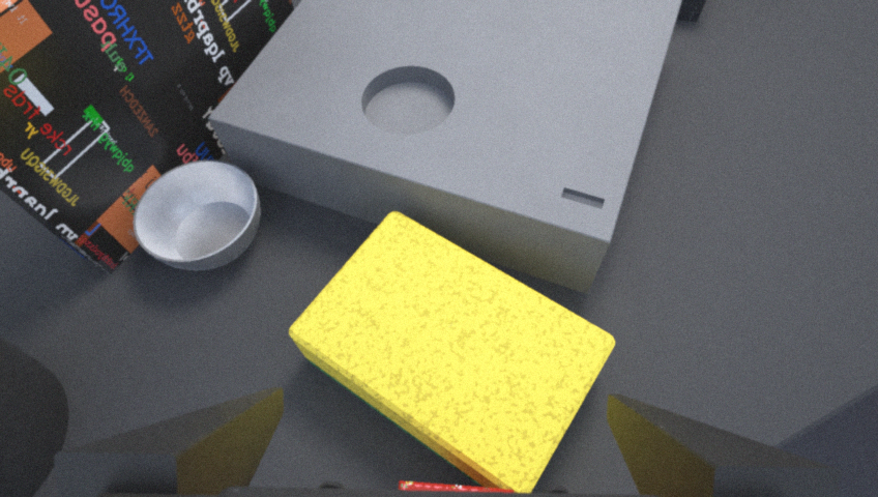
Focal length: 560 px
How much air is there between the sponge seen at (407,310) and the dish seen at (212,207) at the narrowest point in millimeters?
Around 55 millimetres.
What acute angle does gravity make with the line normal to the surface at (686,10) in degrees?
Around 90°.
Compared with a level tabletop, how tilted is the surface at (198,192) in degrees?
Around 61°.
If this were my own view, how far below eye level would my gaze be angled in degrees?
Around 60°.
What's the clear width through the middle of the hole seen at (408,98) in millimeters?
Around 46 millimetres.
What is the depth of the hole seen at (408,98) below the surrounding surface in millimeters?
Around 11 millimetres.
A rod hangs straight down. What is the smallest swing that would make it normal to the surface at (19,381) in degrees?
Around 86°.
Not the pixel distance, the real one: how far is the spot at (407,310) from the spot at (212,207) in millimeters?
Around 138 millimetres.
